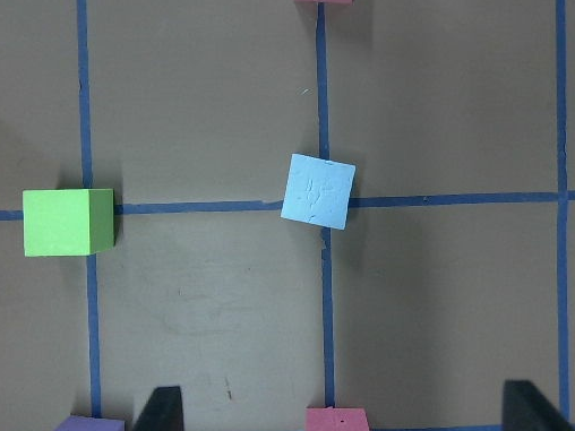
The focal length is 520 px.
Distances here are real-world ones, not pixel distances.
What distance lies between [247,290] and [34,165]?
25.2 centimetres

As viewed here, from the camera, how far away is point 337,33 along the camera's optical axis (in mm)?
527

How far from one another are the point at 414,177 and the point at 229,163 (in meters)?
0.189

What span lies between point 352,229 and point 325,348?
0.414 ft

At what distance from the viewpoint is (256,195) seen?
0.536m

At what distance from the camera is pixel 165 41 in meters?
0.532

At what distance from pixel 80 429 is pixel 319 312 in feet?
0.861

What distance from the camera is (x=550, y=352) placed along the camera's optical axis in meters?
0.533

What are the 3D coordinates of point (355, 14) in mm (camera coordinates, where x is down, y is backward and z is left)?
(-204, -526, -69)

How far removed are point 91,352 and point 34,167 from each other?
19.8 centimetres

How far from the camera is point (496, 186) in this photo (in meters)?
0.528

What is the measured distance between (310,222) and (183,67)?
0.209m

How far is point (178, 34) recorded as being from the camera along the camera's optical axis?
532 mm

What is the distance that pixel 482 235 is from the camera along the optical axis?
531 millimetres

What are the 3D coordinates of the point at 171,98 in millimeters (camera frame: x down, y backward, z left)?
(-119, -534, 118)

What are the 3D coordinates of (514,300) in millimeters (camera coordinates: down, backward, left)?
(87, -532, -231)

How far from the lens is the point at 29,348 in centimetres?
54.9

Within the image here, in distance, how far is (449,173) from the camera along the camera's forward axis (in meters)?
0.529
